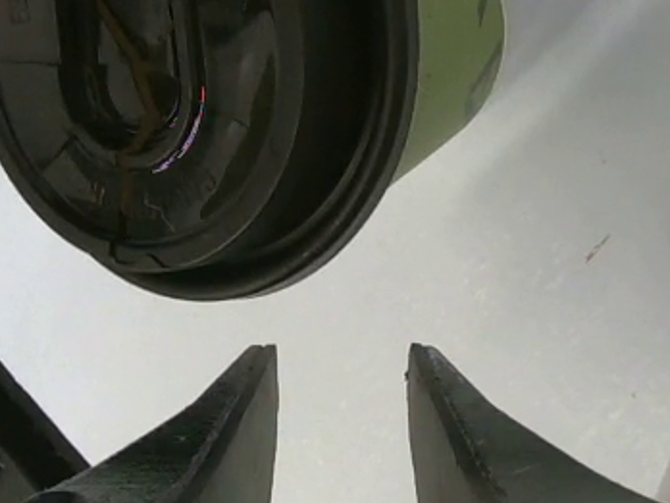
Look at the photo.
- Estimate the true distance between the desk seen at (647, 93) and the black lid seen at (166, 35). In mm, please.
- roughly 133 millimetres
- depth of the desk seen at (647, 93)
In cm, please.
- I'd estimate 19.7 centimetres.
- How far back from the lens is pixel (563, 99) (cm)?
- Roughly 20.8 centimetres.
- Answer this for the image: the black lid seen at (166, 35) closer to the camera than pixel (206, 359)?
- Yes
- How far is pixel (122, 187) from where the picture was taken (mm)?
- Its depth is about 135 millimetres.
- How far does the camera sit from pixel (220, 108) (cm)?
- Roughly 12.0 centimetres from the viewpoint.
